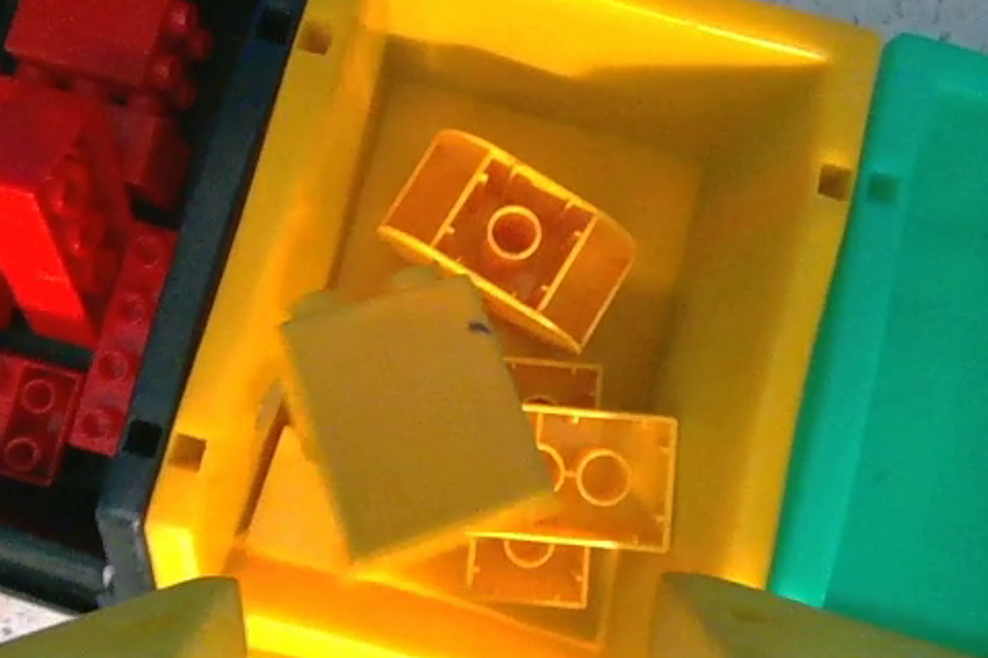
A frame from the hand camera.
Input: To protect a centred gripper from the red bricks seen at [42, 208], on which side should a bumper pad go, right or left?
Output: left
Input: Suppose the yellow bricks seen at [412, 414] slid a tiny bit right within the picture. Would its on-screen distance from the red bricks seen at [42, 208] grow?
Output: yes
Input: Suppose you skip the yellow bricks seen at [412, 414] except when it is farther from the camera than the red bricks seen at [42, 208]. Do you skip the yellow bricks seen at [412, 414]?
Output: yes
Input: Does `assert z(the red bricks seen at [42, 208]) >= z(the yellow bricks seen at [412, 414])` pass, with z the distance along the camera's optical axis?
Output: yes
